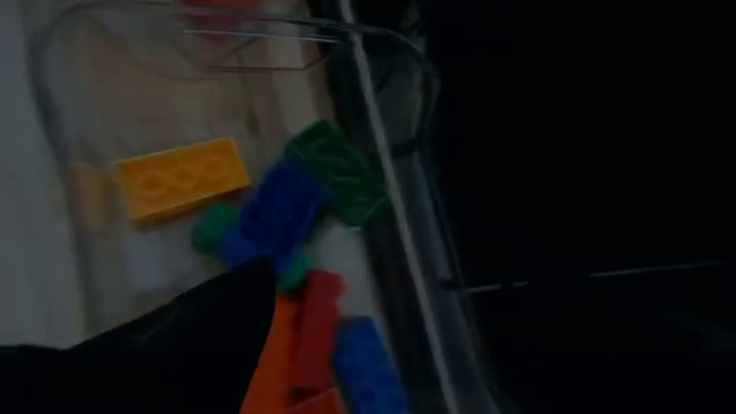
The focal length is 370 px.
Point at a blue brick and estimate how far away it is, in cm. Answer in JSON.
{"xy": [363, 368], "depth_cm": 22.0}
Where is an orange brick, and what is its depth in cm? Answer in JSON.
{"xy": [169, 179], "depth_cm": 19.6}
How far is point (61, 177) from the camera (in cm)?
19.9
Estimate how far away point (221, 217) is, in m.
0.202
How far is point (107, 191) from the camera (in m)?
0.208
